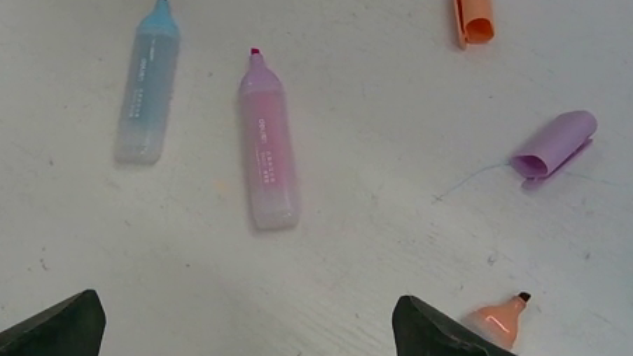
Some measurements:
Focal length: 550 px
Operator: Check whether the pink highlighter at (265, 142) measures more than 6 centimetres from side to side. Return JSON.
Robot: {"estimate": false}
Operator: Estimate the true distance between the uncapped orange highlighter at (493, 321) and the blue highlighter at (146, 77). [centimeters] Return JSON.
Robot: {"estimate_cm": 21.7}
